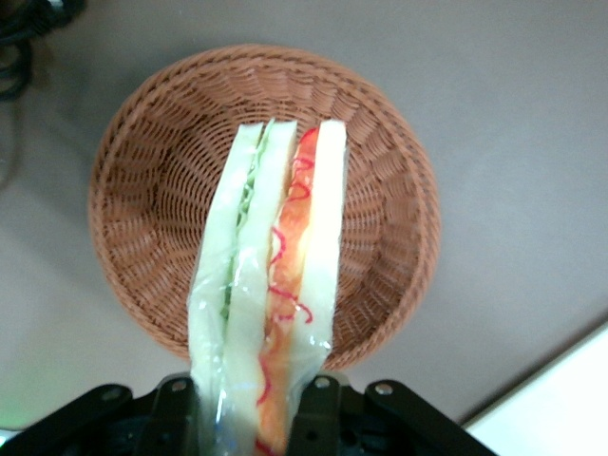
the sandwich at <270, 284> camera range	5.1 in
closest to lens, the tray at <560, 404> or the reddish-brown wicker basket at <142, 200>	the reddish-brown wicker basket
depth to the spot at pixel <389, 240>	13.3 in
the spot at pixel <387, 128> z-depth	10.8 in
